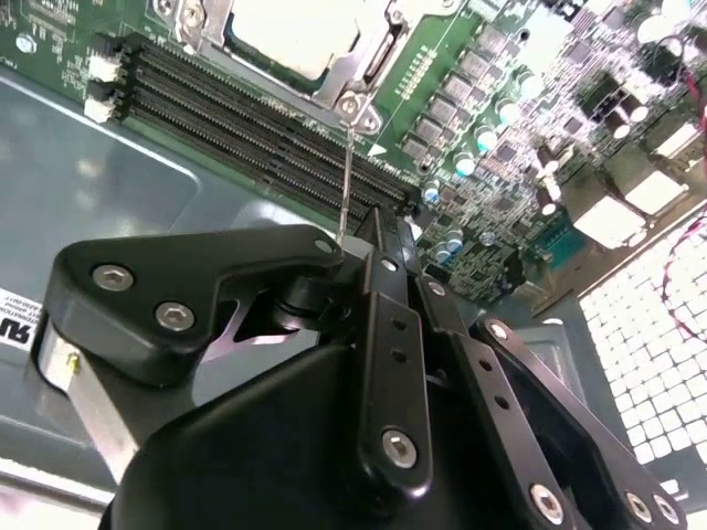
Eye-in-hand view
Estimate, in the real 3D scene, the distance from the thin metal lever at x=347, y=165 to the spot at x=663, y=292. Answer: roughly 13.8 centimeters
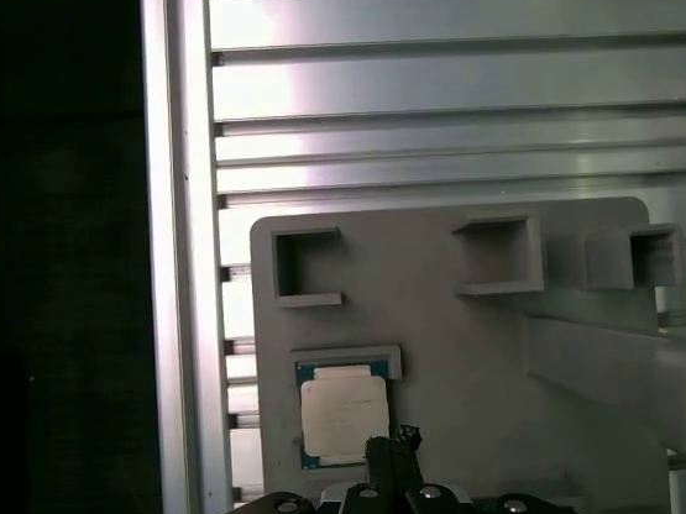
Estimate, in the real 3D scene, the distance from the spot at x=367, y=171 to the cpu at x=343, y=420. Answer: roughly 13.3 centimeters
